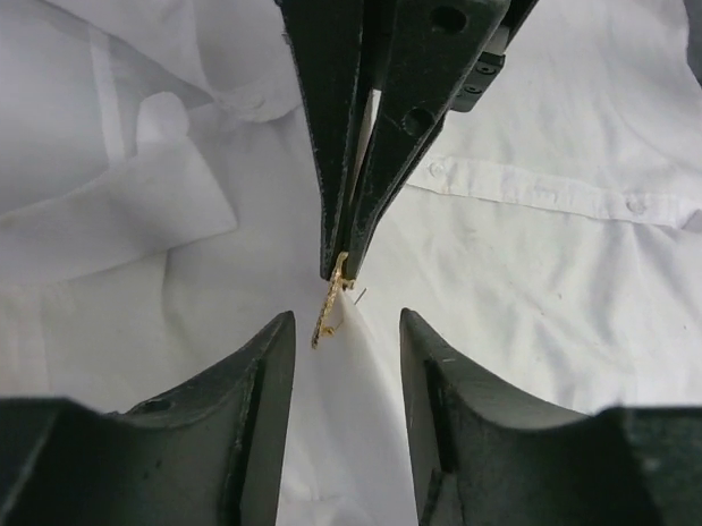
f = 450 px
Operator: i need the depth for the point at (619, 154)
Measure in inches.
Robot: 14.1 inches
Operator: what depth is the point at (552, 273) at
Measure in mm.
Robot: 305 millimetres
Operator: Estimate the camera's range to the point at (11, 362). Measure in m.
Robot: 0.187 metres
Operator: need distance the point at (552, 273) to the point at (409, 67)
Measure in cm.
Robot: 24.2 centimetres
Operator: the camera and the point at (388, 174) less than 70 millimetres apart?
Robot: no
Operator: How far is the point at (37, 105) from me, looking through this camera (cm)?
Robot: 21.6 centimetres
